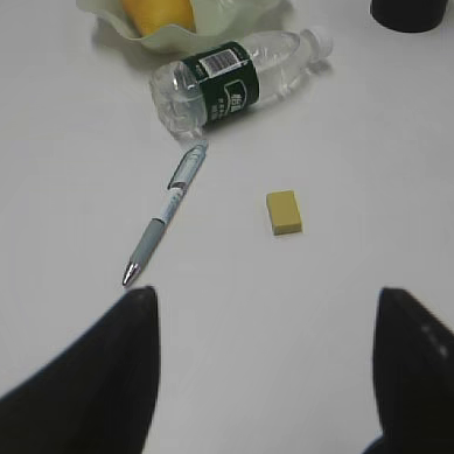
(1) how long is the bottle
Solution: 0.174 metres.
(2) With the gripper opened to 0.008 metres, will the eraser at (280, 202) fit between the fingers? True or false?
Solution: False.
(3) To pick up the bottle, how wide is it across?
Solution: 0.053 metres.
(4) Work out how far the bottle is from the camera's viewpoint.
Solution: 0.464 metres.
